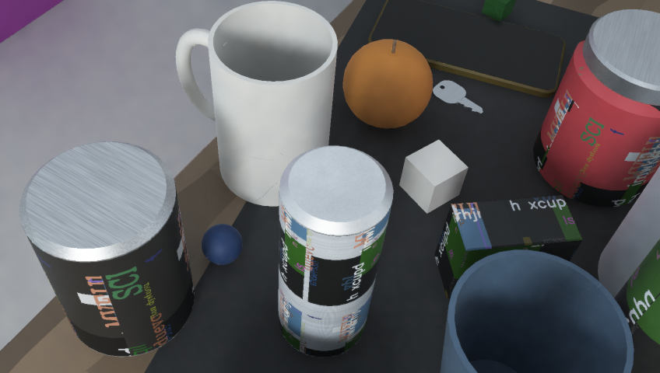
Going straight from the ball at (222, 244) to the cube at (433, 176) covers 6 inches.
For the key at (454, 95) versus the cube at (433, 176), the deeper object is the key.
In the comparison between the ball at (222, 244) and the can at (330, 246), the closer to the camera is the can.
The distance of the can at (330, 246) from the key at (454, 95) is about 11 inches.
The surface at (581, 292) appears at a camera distance of 14 inches.
The scene depth at the surface at (624, 170) is 18 inches.
As the crow flies, the surface at (384, 11) to the surface at (481, 360) is 13 inches.
The distance from the surface at (207, 136) to the surface at (624, 170) is 50 inches.
